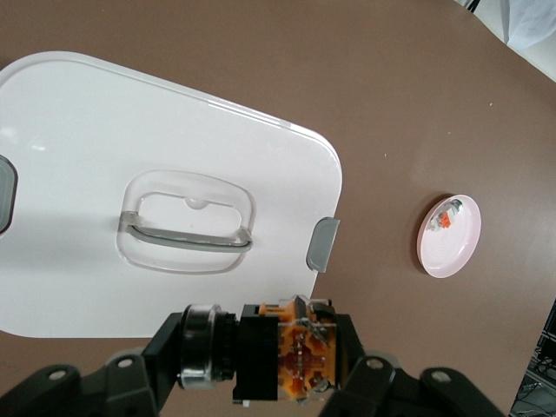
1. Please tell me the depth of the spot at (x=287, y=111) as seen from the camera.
19.6 inches.
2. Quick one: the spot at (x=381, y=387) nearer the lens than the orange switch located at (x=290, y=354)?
Yes.
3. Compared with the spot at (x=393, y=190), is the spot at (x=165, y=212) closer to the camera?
Yes.
